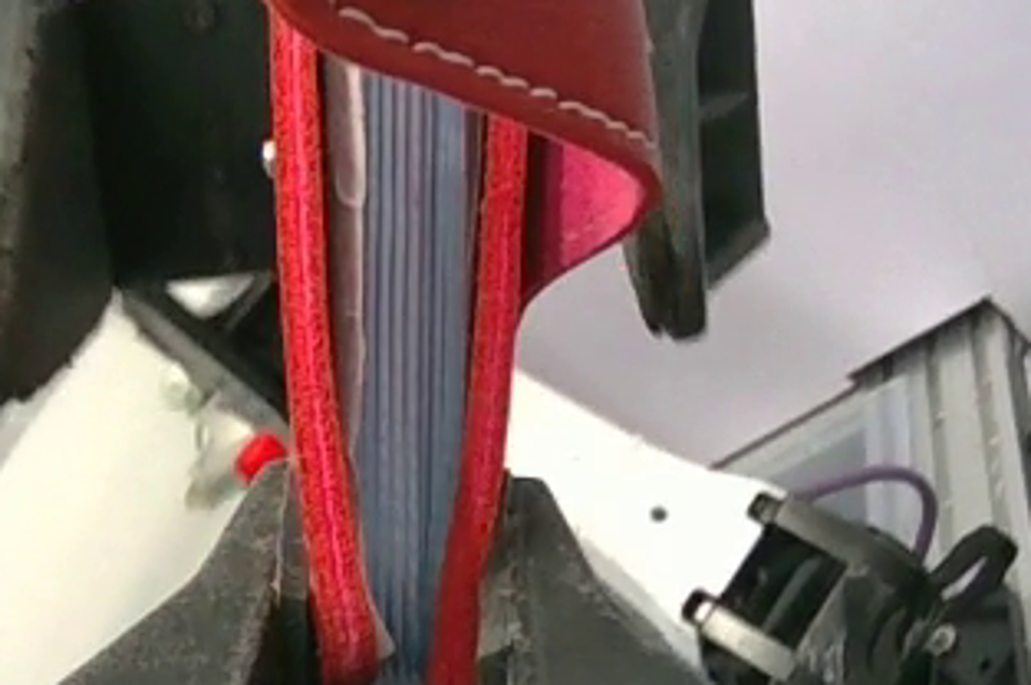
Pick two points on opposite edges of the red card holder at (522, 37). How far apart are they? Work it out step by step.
True size ≈ 3.0 cm
Edge pixels: (276, 171), (652, 124)
Size in pixels = √((652 − 276)² + (171 − 124)²) = 379 px
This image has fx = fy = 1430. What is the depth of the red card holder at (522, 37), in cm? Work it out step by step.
Distance = focal length × true size / size in pixels = 1430 × 3.0 / 379 = 11.3 cm
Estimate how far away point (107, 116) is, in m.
0.24
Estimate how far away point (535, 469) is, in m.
0.57
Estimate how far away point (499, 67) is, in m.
0.10
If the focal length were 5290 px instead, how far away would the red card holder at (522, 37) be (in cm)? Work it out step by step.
Distance = focal length × true size / size in pixels = 5290 × 3.0 / 379 = 41.9 cm
